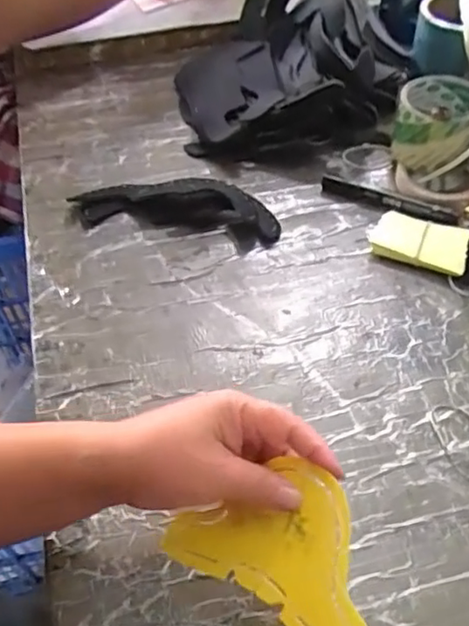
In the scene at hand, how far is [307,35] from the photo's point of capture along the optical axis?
0.745 meters

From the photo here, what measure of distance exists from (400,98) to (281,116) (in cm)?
12.4

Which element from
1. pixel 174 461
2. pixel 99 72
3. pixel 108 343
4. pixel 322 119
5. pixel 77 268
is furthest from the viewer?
pixel 99 72

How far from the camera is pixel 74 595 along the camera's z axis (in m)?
0.392

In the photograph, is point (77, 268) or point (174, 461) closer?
point (174, 461)

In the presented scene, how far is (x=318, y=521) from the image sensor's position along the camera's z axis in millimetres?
346

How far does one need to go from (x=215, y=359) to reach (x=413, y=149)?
317mm

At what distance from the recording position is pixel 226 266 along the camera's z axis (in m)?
0.600

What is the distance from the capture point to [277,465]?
1.209 feet

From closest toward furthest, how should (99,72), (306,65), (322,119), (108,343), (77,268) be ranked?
(108,343), (77,268), (322,119), (306,65), (99,72)

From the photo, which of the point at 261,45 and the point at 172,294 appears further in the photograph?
the point at 261,45

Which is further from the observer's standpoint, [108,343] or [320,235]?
[320,235]

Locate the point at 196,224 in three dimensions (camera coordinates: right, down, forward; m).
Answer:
(-0.038, -0.088, 0.637)

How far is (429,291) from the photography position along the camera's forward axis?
570mm

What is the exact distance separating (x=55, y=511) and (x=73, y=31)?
2.256 feet

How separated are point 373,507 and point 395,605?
0.223 ft

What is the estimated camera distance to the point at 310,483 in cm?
35.5

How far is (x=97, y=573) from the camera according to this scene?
0.402m

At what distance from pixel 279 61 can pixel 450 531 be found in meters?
0.599

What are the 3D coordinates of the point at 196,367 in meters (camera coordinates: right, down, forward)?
(-0.032, 0.047, 0.520)

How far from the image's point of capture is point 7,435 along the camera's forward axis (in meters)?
0.368

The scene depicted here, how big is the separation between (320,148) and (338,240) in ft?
0.465

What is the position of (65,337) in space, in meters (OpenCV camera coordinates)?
(-0.148, 0.022, 0.541)
